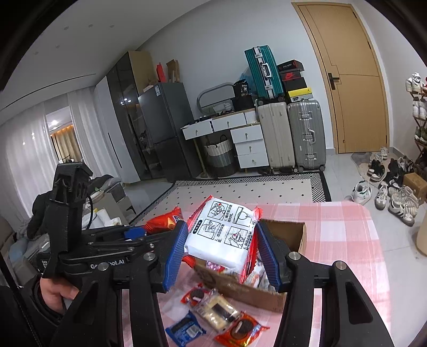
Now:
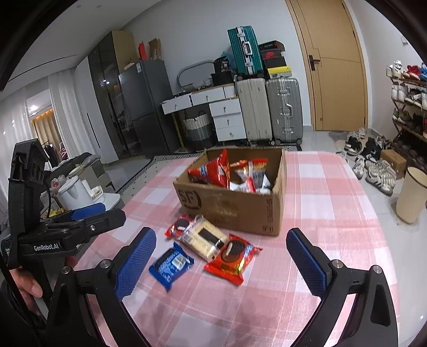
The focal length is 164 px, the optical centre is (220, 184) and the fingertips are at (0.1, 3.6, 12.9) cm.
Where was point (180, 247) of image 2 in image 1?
[195, 317]
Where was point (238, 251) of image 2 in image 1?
[246, 330]
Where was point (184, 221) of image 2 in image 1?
[200, 291]
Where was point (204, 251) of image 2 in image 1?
[215, 324]
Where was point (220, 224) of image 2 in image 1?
[233, 296]
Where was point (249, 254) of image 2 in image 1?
[256, 333]
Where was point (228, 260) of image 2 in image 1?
[236, 337]
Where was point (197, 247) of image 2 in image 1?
[210, 320]
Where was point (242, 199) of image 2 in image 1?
[255, 291]
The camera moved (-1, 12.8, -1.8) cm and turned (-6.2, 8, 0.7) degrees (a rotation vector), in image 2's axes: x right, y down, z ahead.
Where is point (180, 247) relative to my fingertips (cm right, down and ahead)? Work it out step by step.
In image 1: (195, 317)
Lens distortion: too large to triangulate
Estimated depth ≈ 29.3 cm
Right of the camera ≈ -7.7 cm
Down from the camera ≈ 12.1 cm
From the fingertips = (right, down, depth) - fingertips = (-7.7, 12.1, 29.3) - (0.1, 3.6, 12.9) = (-7.8, 8.5, 16.4) cm
Between the fingers? no
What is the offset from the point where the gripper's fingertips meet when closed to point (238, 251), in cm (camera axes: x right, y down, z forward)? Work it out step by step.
In image 1: (246, 330)
Lens distortion: too large to triangulate
Estimated depth ≈ 25.4 cm
Right of the camera ≈ 2.9 cm
Down from the camera ≈ 11.1 cm
From the fingertips = (right, down, depth) - fingertips = (2.9, 11.1, 25.4) - (0.1, 3.6, 12.9) = (2.8, 7.5, 12.5) cm
Between the fingers? no
